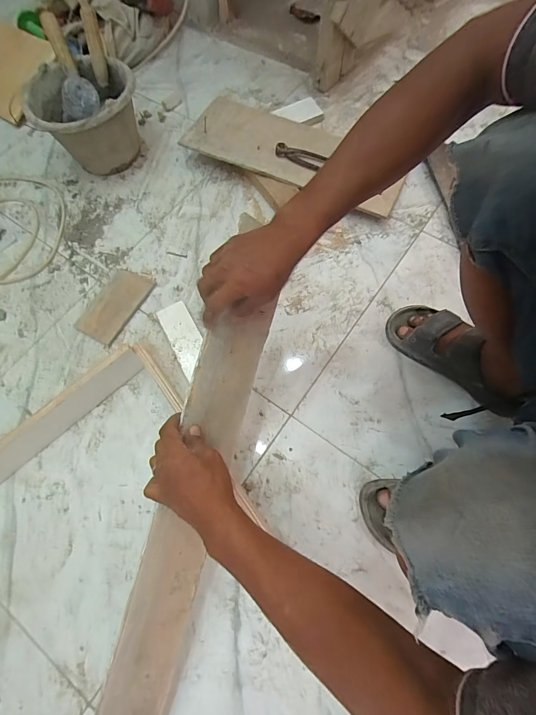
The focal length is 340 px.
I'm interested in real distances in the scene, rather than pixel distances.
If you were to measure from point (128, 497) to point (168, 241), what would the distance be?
52.1 cm

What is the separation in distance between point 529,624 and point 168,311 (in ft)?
2.063

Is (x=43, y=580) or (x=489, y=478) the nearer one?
(x=489, y=478)

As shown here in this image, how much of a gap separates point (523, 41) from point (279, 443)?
1.772 feet

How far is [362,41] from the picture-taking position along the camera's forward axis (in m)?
0.879

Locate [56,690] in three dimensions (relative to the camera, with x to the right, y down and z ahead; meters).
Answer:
(-0.298, 0.468, 0.475)

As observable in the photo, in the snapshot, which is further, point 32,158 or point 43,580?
point 32,158

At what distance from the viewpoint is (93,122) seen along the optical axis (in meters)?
0.683

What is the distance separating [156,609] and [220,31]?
4.494ft

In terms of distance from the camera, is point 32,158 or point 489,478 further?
point 32,158

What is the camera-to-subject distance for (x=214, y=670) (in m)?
0.483

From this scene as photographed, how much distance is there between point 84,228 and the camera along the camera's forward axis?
765mm

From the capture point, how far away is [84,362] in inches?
25.62

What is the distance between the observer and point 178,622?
16.80 inches

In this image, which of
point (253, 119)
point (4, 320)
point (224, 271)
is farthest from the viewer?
point (253, 119)

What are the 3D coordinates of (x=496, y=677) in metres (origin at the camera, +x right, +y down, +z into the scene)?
(0.139, 0.195, 0.207)

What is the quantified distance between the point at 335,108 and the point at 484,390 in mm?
774

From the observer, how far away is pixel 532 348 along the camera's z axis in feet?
1.244

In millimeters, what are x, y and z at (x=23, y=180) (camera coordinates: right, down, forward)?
(-596, -431, 822)

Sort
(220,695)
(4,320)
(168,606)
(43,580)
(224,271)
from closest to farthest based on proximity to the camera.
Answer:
(224,271)
(168,606)
(220,695)
(43,580)
(4,320)

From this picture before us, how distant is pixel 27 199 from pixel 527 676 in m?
1.091

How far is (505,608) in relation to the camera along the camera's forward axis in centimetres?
18.0

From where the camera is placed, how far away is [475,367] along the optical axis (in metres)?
0.568
